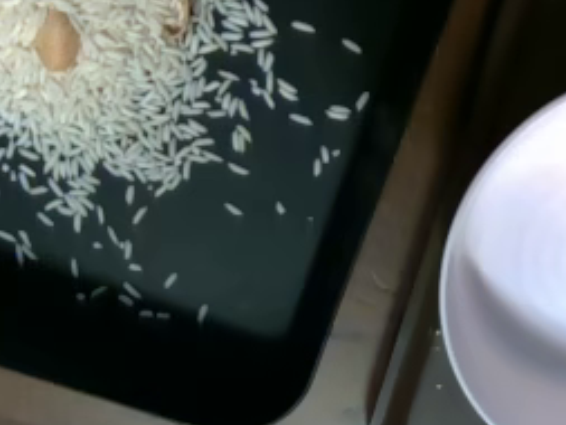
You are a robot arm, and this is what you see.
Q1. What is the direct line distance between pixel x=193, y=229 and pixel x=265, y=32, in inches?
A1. 2.6 in

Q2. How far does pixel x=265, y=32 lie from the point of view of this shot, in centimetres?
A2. 23.2 cm or so.

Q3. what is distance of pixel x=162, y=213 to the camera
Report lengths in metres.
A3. Approximately 0.245 m.

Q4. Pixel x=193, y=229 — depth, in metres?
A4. Close to 0.245 m.

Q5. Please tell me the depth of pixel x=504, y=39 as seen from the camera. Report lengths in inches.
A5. That's 8.8 in.

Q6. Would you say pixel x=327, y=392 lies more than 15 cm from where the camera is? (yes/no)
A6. Yes

